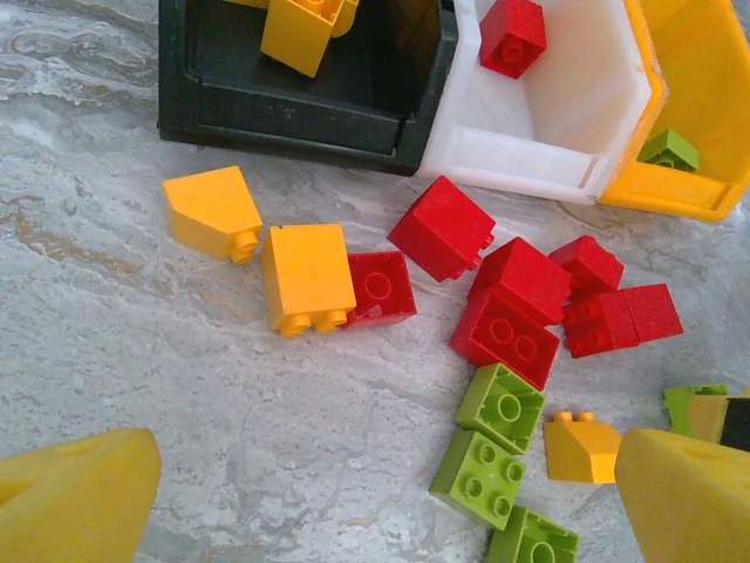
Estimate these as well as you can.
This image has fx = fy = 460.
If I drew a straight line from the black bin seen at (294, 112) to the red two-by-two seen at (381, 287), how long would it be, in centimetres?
approx 8.8 centimeters
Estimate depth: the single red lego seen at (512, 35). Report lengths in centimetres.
29.4 centimeters from the camera.
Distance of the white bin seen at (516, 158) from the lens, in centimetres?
Looks like 24.8 centimeters.
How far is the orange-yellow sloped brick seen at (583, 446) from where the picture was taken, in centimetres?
Around 22.0 centimeters.
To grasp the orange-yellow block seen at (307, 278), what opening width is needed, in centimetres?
Approximately 3.9 centimeters.
